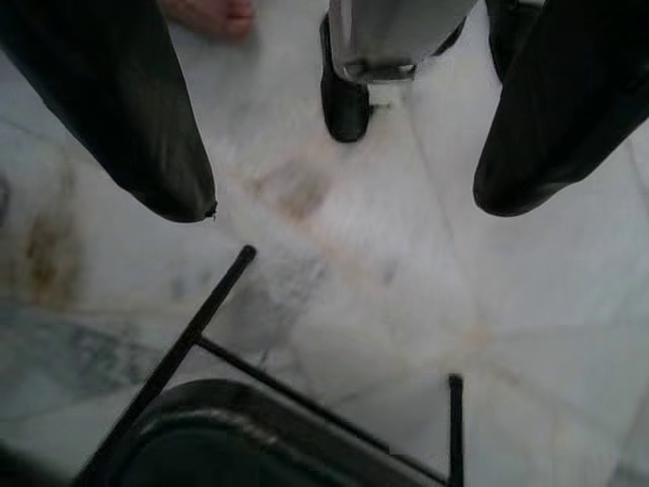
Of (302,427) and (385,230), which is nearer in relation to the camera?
(302,427)

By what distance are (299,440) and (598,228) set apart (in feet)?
2.045

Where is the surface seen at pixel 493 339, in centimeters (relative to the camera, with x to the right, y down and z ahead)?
(27.7, 15.3, 65.9)

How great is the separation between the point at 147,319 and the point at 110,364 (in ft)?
0.350

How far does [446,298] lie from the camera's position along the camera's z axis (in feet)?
2.136

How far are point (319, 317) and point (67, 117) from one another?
583mm

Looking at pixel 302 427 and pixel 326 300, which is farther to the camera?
pixel 326 300

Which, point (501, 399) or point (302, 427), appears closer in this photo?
point (302, 427)

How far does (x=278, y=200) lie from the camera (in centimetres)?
63.0

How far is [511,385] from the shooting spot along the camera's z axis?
66.5cm

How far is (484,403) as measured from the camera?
2.187 ft

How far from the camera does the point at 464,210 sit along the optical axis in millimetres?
636

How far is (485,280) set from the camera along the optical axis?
649 millimetres

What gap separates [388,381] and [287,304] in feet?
0.690

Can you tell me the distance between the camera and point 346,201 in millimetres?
631

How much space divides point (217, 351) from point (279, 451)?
1.079 feet

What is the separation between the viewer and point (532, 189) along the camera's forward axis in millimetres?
87

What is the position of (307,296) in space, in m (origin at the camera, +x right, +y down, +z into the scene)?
(-0.027, 0.080, 0.645)

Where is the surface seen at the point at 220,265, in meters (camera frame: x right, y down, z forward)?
(-0.165, 0.030, 0.639)

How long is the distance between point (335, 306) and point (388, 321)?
0.090 meters

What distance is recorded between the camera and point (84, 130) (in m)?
0.082
